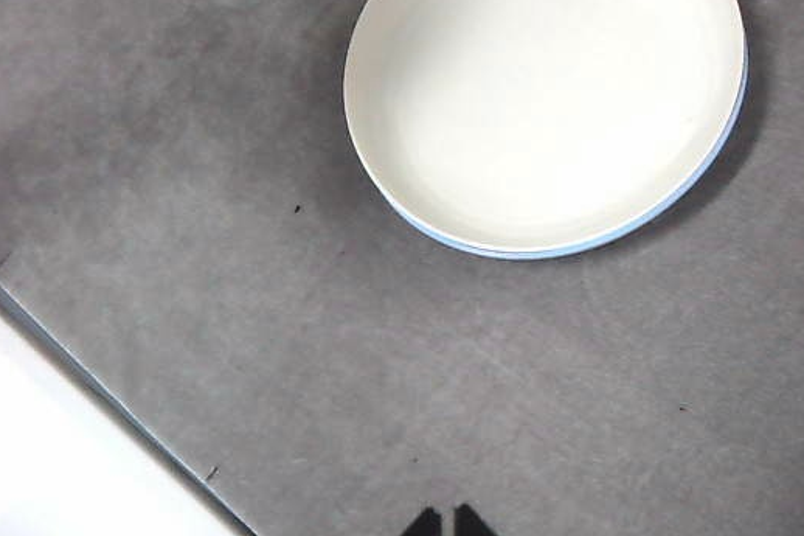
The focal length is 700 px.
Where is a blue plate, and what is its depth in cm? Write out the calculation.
Position in the image: (601, 238)
Opposite edges: (346, 125), (734, 125)
Apparent size = 734 - 346 = 388 px
True size ≈ 19.6 cm
Distance from the camera = focal length × true size / apparent size = 700 × 19.6 / 388 = 35.4 cm
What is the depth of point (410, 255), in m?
0.382
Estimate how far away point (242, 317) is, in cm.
39.8
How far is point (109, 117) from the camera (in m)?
0.465
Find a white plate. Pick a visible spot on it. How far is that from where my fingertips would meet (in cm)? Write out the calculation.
Where the fingertips would meet: at (449, 529), depth ≈ 12.3 cm
White plate: at (542, 109), depth ≈ 37.5 cm
Ahead = object depth - fingertip depth = 37.5 - 12.3 = 25.2 cm
Right of the fingertips ≈ 5.2 cm
Down from the fingertips ≈ -16.4 cm
Total distance = √(ahead² + right² + down²) = √(25.2² + 5.2² + (-16.4)²) = 30.5 cm
